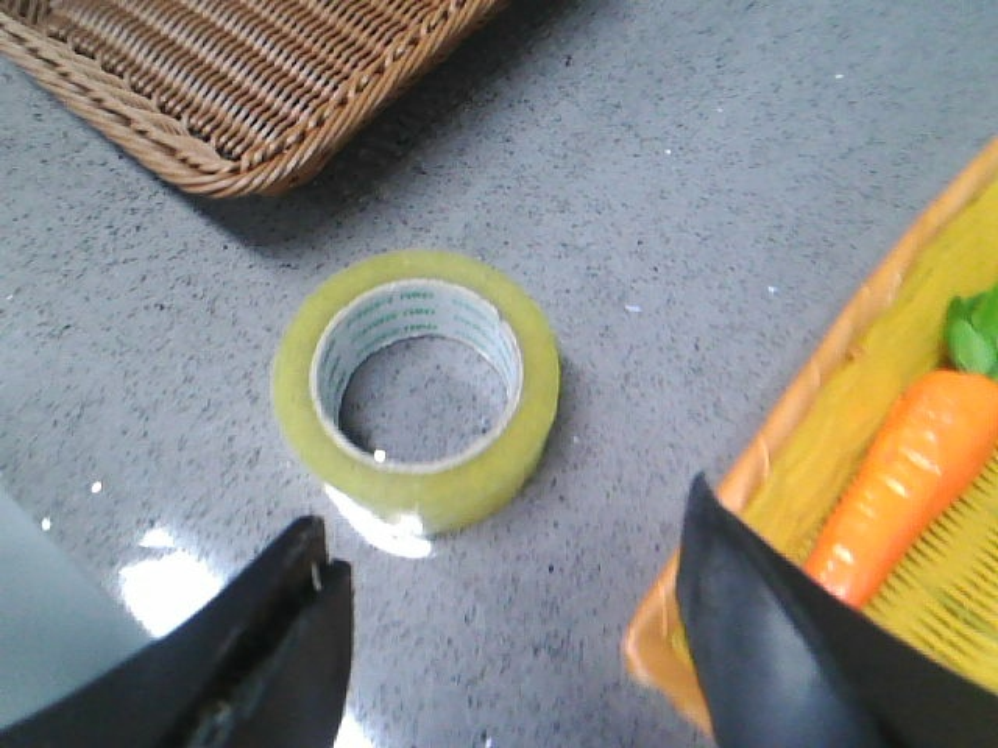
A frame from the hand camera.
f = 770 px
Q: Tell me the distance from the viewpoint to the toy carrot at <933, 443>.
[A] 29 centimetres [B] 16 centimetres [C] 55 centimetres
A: A
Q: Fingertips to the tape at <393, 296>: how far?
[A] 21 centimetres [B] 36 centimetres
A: A
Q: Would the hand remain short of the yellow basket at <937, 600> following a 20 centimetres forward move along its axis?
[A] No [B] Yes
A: A
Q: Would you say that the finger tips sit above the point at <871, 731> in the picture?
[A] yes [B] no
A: A
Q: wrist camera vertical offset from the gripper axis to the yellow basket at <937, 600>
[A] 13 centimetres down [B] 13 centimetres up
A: A
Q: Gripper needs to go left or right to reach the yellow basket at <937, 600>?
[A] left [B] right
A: B
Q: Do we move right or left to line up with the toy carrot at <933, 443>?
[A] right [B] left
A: A
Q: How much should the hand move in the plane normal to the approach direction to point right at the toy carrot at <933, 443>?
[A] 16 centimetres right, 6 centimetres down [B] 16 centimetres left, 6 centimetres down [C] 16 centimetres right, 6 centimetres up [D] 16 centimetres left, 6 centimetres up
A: A
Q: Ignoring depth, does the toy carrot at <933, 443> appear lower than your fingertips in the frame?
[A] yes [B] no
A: B
